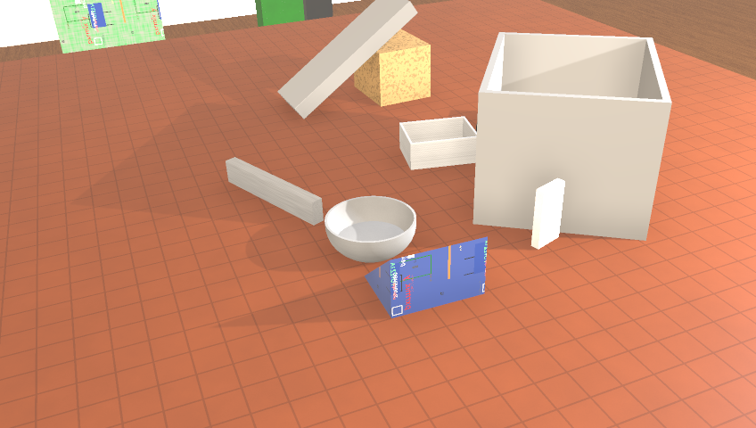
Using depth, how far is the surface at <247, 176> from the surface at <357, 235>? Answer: ~6 in
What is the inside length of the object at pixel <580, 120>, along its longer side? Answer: ~6 in
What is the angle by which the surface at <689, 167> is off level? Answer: ~0 degrees
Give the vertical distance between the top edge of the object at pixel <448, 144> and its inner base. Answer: ~1 in
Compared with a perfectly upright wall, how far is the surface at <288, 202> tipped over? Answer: ~0 degrees
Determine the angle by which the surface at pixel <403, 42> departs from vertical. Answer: ~90 degrees
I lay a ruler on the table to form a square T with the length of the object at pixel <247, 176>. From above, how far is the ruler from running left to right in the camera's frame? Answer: ~45 degrees
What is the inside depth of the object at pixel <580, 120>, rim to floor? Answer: ~5 in
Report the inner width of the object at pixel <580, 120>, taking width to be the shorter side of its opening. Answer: ~5 in
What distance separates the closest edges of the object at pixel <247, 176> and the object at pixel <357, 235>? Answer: ~1 in
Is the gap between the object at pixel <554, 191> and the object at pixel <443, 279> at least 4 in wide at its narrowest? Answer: no
